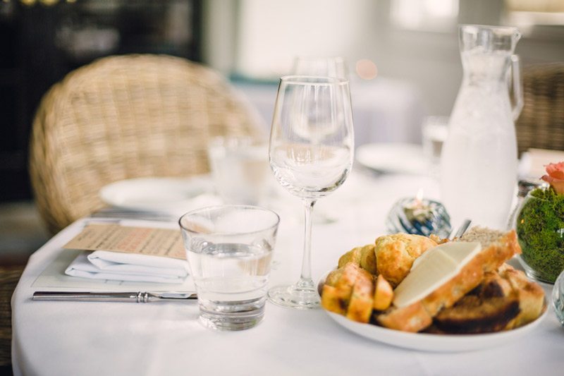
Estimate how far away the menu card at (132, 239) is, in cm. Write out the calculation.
Opposite edges: (64, 246), (186, 257)
Physical span ≈ 16.4 cm
Span in pixels = sqrt((186 - 64)^2 + (257 - 246)^2) = 122 px
Focal length ≈ 620 px
Distance from the camera = focal length * physical span / span in pixels = 620 * 16.4 / 122 = 83.3 cm
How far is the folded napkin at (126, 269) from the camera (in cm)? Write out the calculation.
Opposite edges: (70, 262), (188, 277)
Physical span ≈ 14.5 cm
Span in pixels = sqrt((188 - 70)^2 + (277 - 262)^2) = 119 px
Distance from the camera = focal length * physical span / span in pixels = 620 * 14.5 / 119 = 75.5 cm
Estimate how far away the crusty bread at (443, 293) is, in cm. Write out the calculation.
Opposite edges: (389, 328), (511, 229)
Physical span ≈ 15.1 cm
Span in pixels = sqrt((511 - 389)^2 + (328 - 229)^2) = 157 px
Distance from the camera = focal length * physical span / span in pixels = 620 * 15.1 / 157 = 59.6 cm
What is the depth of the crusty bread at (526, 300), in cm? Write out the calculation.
Opposite edges: (509, 265), (509, 329)
Physical span ≈ 6.2 cm
Span in pixels = 329 - 265 = 64 px
Distance from the camera = focal length * physical span / span in pixels = 620 * 6.2 / 64 = 60.1 cm
